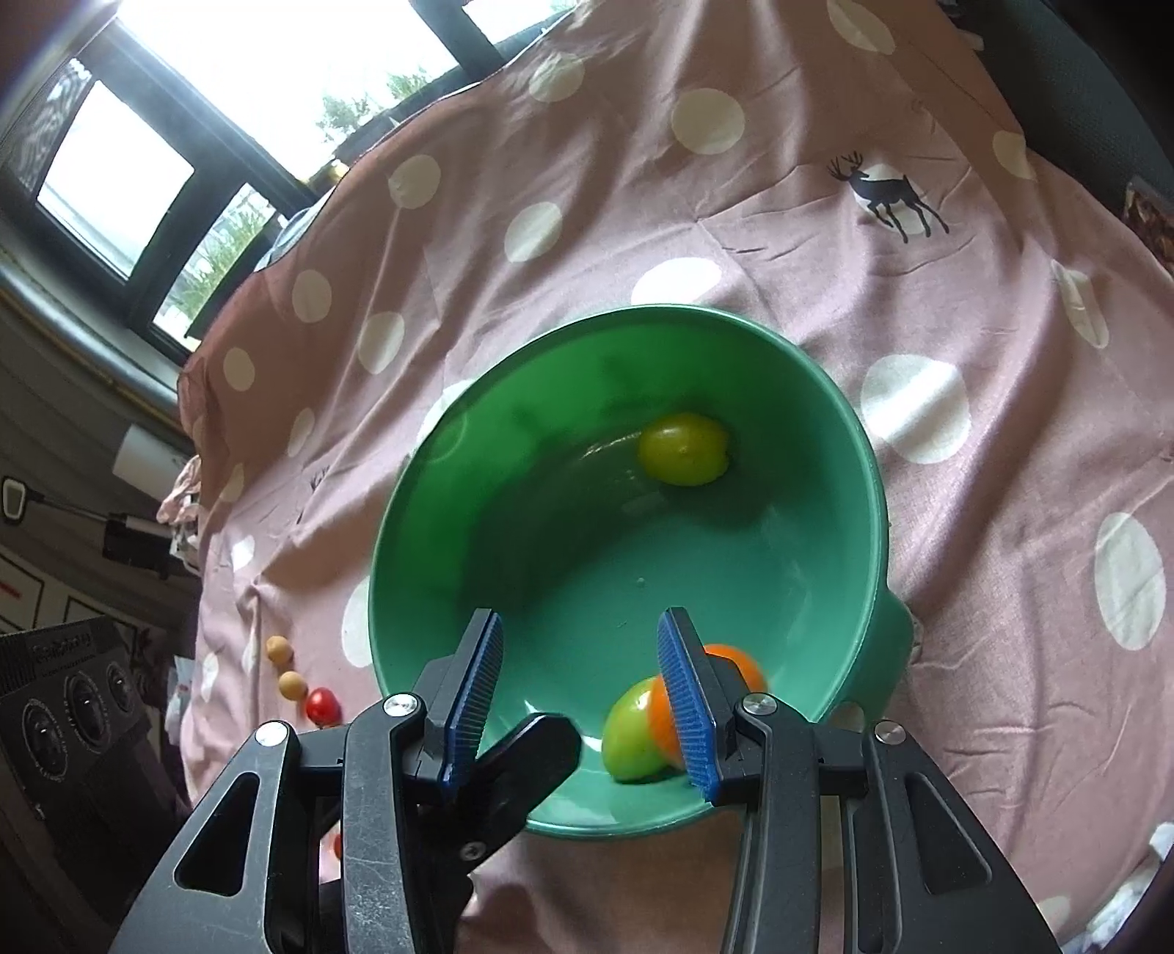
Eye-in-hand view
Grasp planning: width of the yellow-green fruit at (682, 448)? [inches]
approximately 1.7 in
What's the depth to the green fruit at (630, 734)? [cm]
approximately 15.0 cm
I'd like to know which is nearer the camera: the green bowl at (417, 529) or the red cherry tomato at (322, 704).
the green bowl
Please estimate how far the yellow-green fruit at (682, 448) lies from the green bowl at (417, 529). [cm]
approximately 13.1 cm
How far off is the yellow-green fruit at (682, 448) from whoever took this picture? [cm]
approximately 19.9 cm
